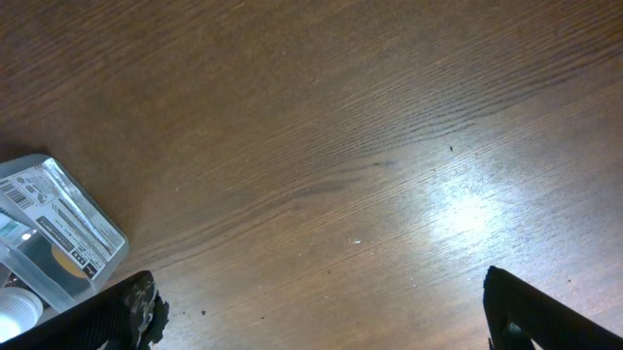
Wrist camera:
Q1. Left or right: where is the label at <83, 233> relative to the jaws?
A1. The label at <83, 233>? left.

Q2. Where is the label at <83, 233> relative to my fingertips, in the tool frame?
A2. It's 17.6 cm to the left, 7.3 cm down and 12.9 cm forward.

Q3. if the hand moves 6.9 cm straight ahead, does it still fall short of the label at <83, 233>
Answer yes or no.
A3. yes

